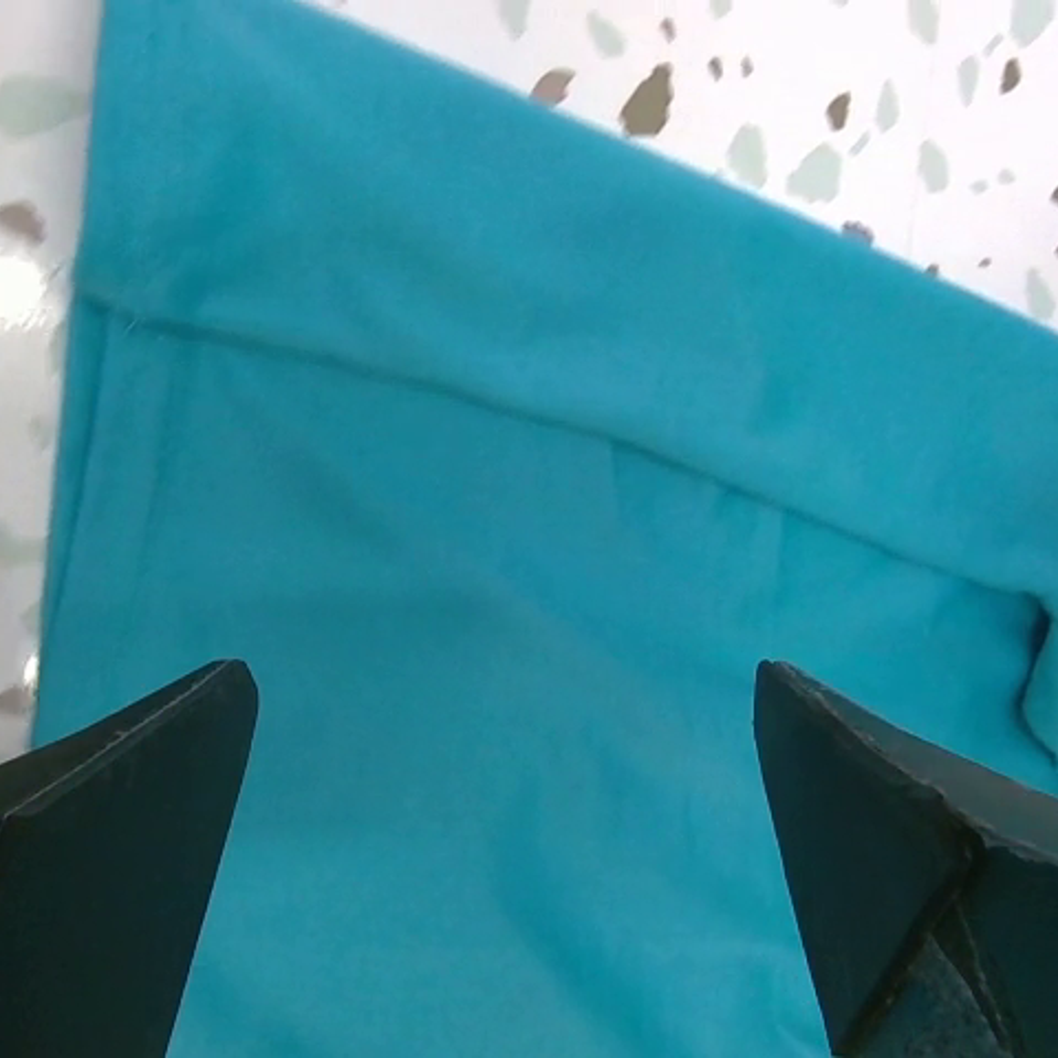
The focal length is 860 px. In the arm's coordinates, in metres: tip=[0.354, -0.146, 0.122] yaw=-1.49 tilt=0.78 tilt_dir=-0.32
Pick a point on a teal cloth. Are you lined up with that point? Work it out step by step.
Teal cloth: at (481, 424)
Spot straight below the gripper: (375, 571)
Offset right in the picture ≈ 0.033 m
Offset up in the picture ≈ 0.043 m
Picture right, in the arm's axes = (cos(yaw), sin(yaw)) = (cos(-1.49), sin(-1.49)) = (0.081, -0.997)
Picture up, in the arm's axes = (-sin(yaw), cos(yaw)) = (0.997, 0.081)
Move = offset right × picture right + offset up × picture up = 0.033 × (0.081, -0.997) + 0.043 × (0.997, 0.081) = (0.046, -0.029) m
Goal = tip + move = (0.354, -0.146) + (0.046, -0.029) = (0.400, -0.175) m
Distance to move = √(0.046² + (-0.029)²) = 0.054 m
Lined up (within 0.02 m)? 0.054 ≥ 0.02, so no
